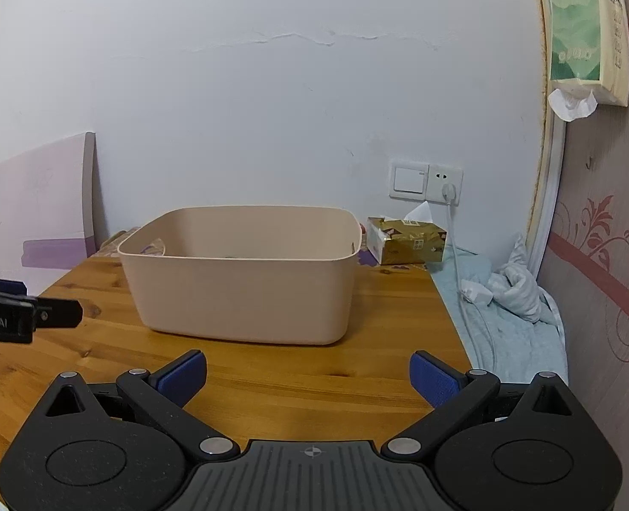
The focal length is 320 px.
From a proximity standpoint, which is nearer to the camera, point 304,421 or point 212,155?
point 304,421

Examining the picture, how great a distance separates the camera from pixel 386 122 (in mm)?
646

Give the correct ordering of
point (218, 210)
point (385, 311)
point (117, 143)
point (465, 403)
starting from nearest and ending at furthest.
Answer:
point (465, 403), point (385, 311), point (218, 210), point (117, 143)

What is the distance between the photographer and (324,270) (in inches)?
12.13

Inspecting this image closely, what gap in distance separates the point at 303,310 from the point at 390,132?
496 millimetres

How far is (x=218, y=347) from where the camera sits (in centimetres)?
35.6

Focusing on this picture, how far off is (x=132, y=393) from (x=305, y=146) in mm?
675

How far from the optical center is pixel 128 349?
13.36 inches

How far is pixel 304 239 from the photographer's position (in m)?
0.50

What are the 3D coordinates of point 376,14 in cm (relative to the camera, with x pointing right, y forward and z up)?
(13.4, 54.4, 53.4)

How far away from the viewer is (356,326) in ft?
1.33

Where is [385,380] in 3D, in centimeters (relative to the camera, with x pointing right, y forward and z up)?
(7.6, 31.4, -13.2)

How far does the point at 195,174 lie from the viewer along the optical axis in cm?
72.5

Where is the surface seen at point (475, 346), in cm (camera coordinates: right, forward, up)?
(25.8, 44.7, -14.0)

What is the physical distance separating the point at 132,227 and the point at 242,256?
488mm

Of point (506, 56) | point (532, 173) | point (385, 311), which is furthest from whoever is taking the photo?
point (532, 173)

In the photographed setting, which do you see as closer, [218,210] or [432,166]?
[218,210]

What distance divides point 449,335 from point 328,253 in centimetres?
22.2

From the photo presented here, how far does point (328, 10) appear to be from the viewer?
0.55 meters

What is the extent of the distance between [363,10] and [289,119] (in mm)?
313

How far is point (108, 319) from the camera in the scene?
0.39 m

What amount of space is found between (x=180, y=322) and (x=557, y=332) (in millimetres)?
652
